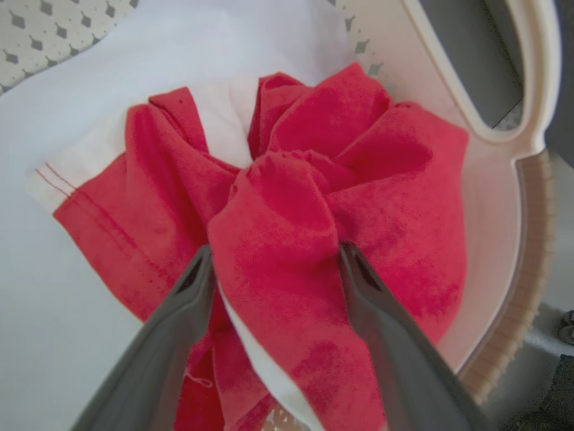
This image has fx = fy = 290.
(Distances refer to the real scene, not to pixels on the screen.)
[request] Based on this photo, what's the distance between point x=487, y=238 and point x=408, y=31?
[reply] 0.096 meters
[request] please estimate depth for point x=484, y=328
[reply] 0.116 meters
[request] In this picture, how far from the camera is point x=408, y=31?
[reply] 0.125 meters
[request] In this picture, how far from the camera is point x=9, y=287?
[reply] 0.140 meters
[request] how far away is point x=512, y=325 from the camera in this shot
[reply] 0.112 meters
